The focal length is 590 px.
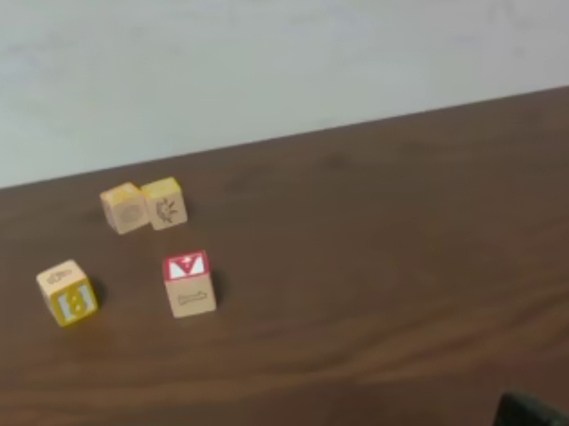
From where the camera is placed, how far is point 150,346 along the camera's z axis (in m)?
0.357

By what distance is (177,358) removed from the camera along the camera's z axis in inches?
13.60

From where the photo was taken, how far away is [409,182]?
496mm

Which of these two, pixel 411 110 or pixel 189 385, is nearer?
pixel 189 385

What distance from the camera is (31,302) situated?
0.409 meters

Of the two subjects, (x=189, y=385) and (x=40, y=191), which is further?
(x=40, y=191)

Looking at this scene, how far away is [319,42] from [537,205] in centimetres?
24.4

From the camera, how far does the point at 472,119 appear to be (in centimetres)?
58.3

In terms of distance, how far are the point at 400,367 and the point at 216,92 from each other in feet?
1.140

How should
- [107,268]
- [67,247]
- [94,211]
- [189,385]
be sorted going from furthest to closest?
[94,211]
[67,247]
[107,268]
[189,385]

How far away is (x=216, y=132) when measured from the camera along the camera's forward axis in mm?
595

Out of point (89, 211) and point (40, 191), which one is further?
point (40, 191)

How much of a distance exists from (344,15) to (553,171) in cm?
22.4

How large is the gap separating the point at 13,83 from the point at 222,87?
8.11 inches

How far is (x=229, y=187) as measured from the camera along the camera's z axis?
1.728 ft

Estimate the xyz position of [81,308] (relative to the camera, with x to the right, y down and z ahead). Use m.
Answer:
(-0.139, 0.066, 0.384)

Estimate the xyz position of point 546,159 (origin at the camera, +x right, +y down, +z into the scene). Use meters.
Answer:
(0.203, -0.042, 0.500)

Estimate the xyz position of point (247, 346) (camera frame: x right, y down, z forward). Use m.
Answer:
(-0.023, 0.080, 0.349)

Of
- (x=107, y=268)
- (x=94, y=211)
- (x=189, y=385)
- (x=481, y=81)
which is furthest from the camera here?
(x=481, y=81)

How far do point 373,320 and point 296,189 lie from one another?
0.178 metres

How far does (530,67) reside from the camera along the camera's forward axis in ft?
1.982

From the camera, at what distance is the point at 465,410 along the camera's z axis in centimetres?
29.6

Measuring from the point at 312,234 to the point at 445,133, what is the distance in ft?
0.629
